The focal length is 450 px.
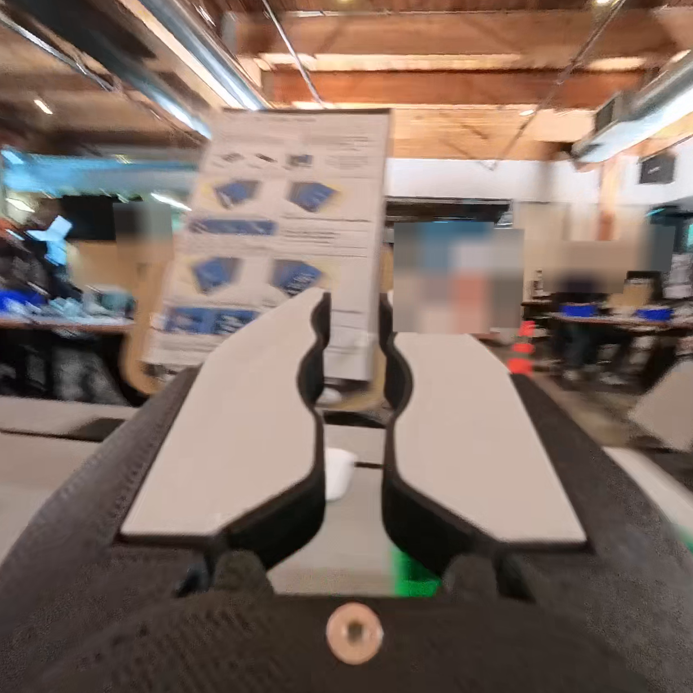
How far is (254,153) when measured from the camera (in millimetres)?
681

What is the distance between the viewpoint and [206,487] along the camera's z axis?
73 mm

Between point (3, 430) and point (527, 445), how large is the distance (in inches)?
36.05

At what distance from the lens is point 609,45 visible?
3860mm

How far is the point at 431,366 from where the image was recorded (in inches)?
3.84

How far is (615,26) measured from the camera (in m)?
3.813

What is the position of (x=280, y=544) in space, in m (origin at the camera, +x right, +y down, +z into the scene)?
(-0.010, 0.031, 0.074)

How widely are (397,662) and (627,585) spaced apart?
3.3 cm

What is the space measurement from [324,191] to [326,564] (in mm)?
471

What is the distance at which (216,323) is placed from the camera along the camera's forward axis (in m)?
0.582

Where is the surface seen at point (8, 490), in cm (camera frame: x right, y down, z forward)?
(-41.1, 17.2, 57.4)

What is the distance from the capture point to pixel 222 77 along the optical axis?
3.900 meters

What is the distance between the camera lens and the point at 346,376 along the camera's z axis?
0.542 metres

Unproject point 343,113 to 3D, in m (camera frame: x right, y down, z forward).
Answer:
(-0.005, -0.373, 0.701)

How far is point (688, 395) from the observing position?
92.15 inches
